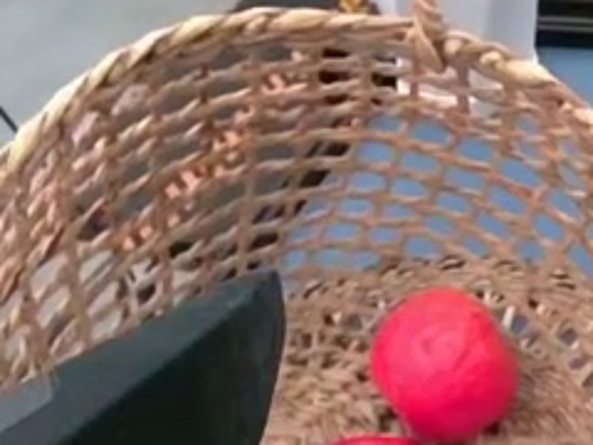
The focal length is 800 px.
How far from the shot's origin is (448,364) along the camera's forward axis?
38.3cm

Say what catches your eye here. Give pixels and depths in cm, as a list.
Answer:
- basket [270,223]: 48.0 cm

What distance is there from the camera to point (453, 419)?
15.25 inches

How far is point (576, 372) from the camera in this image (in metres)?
0.431

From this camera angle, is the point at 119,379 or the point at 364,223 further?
the point at 364,223

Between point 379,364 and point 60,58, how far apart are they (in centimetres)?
281.2

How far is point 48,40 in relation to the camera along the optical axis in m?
3.144

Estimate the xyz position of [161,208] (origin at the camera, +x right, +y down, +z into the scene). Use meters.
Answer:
(-0.062, -0.007, 0.420)

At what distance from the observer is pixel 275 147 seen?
0.438 metres

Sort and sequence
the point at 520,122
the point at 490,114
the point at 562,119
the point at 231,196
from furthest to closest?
1. the point at 231,196
2. the point at 490,114
3. the point at 520,122
4. the point at 562,119

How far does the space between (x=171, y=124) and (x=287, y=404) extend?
177 mm

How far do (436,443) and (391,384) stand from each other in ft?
0.178

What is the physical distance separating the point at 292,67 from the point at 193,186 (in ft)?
0.280

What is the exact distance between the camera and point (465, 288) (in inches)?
18.76

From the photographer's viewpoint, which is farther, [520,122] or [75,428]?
[520,122]

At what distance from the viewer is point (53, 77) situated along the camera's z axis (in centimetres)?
291.8

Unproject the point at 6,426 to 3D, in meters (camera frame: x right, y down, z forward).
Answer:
(-0.023, 0.017, 0.074)

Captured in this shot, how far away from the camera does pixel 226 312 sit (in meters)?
0.097
